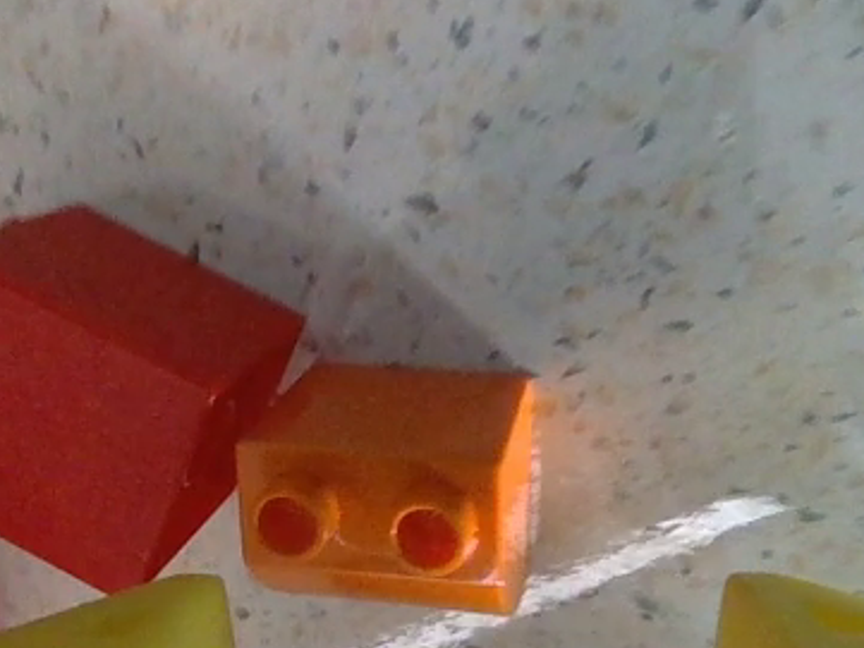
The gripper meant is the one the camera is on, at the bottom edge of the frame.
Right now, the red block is 5.2 centimetres from the gripper tips.
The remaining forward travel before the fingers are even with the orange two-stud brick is 1.5 centimetres.
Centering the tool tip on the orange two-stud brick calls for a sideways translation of 0.9 centimetres to the left.
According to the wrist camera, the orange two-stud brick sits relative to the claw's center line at 0.5 centimetres up.
